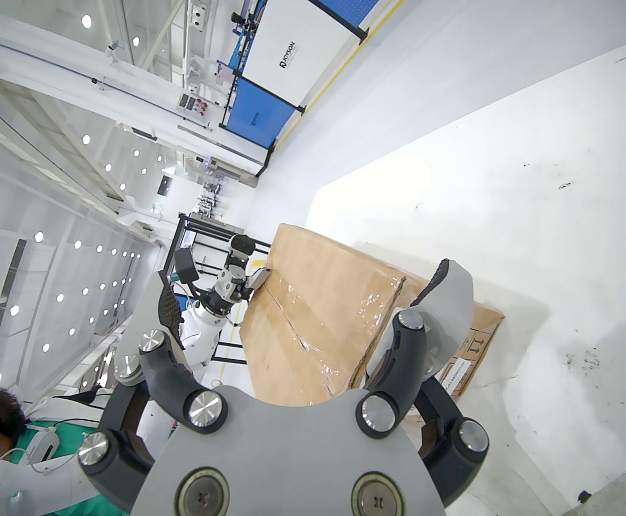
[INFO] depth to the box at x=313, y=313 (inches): 10
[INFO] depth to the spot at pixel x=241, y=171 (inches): 193
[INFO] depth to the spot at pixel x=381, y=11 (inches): 83
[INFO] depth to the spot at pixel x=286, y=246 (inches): 15
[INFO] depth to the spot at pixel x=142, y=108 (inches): 139
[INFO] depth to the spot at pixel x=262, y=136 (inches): 178
